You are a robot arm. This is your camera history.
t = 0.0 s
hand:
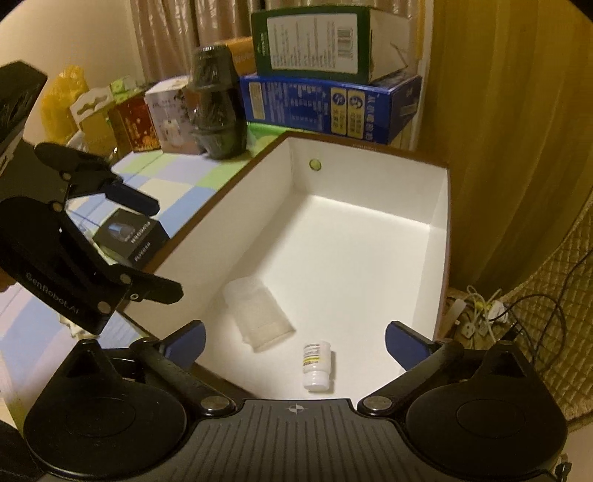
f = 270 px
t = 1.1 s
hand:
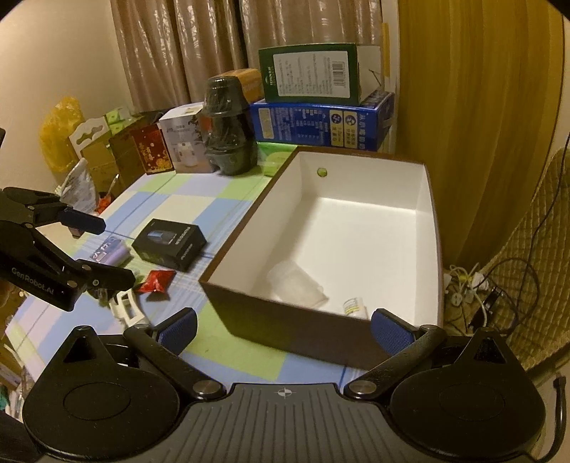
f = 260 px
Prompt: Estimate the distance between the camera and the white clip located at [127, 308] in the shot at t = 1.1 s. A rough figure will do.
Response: approx. 372 mm

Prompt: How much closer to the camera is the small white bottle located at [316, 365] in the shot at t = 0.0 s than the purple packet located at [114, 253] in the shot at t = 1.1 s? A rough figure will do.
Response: 221 mm

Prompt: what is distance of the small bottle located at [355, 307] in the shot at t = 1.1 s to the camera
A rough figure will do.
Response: approx. 327 mm

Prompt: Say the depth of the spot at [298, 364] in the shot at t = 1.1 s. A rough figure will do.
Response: approx. 310 mm

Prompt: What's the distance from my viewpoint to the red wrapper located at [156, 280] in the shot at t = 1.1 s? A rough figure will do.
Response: approx. 408 mm

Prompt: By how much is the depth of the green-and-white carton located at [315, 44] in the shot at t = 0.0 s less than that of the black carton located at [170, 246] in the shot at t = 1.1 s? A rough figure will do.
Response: 122 mm

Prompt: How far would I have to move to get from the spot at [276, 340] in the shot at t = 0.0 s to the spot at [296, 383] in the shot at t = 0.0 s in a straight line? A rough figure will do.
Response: approx. 55 mm

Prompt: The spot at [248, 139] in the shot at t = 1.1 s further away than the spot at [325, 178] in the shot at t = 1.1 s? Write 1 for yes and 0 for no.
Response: 1

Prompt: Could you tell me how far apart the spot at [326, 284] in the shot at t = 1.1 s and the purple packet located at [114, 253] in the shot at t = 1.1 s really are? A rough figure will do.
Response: approx. 423 mm

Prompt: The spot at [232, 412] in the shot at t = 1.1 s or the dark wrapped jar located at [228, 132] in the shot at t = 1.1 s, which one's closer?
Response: the spot at [232, 412] in the shot at t = 1.1 s

